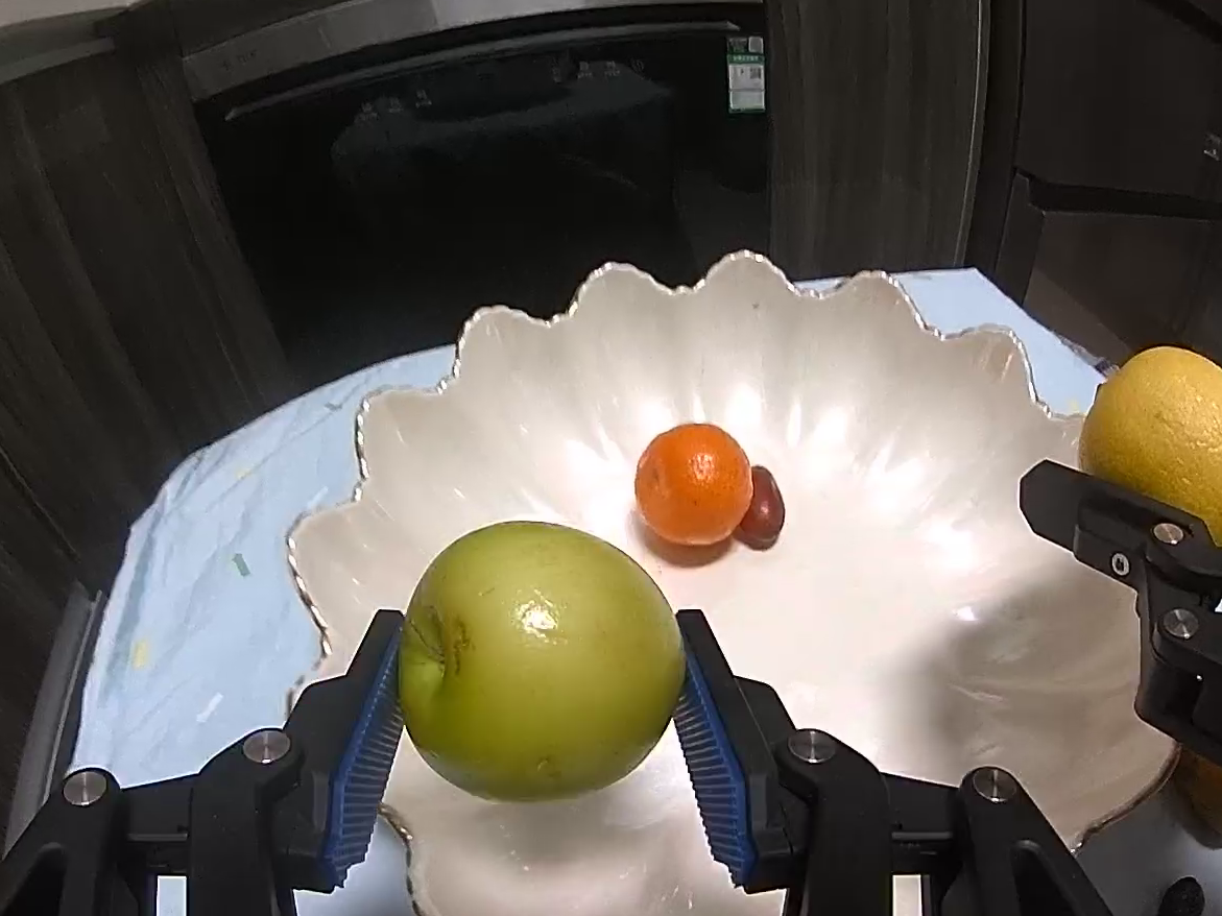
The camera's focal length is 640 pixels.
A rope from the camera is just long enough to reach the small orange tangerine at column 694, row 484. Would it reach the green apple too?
yes

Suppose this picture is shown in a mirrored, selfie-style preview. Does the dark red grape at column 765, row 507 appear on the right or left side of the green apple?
left

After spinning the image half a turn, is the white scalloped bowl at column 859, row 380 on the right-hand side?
no

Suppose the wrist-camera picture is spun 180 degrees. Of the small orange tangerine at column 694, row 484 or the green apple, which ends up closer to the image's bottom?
the small orange tangerine

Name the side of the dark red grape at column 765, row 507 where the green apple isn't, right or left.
right

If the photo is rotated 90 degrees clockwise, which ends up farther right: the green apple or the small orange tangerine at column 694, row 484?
the small orange tangerine

